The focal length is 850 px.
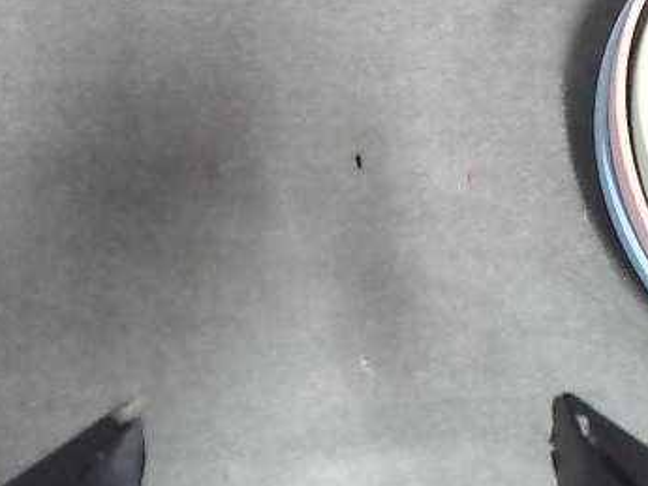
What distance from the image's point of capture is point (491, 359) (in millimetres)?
300

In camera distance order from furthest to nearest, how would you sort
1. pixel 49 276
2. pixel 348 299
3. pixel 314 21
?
pixel 314 21
pixel 348 299
pixel 49 276

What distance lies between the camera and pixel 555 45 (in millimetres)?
338

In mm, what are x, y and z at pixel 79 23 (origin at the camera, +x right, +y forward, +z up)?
(-83, 293, 75)

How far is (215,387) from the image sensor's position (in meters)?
0.28

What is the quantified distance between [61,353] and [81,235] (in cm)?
3.8

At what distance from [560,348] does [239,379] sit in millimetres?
117

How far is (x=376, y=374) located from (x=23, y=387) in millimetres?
112

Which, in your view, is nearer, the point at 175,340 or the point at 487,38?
the point at 175,340

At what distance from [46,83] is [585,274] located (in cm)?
20.3

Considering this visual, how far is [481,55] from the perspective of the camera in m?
0.33

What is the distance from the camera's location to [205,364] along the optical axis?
0.28 m

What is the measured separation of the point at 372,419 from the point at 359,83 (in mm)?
121

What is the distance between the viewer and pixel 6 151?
0.910ft

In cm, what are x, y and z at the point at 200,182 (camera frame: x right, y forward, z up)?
(-4.2, 29.0, 2.0)

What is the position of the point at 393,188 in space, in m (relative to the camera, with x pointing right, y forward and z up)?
(0.025, 0.306, 0.020)

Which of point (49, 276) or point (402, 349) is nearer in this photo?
point (49, 276)

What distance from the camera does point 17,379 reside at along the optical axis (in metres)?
0.26

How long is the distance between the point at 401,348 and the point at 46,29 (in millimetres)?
162

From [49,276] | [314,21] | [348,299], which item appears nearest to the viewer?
[49,276]

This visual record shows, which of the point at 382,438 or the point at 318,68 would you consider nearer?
the point at 382,438

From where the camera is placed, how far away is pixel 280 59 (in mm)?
308

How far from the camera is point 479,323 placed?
0.30 meters
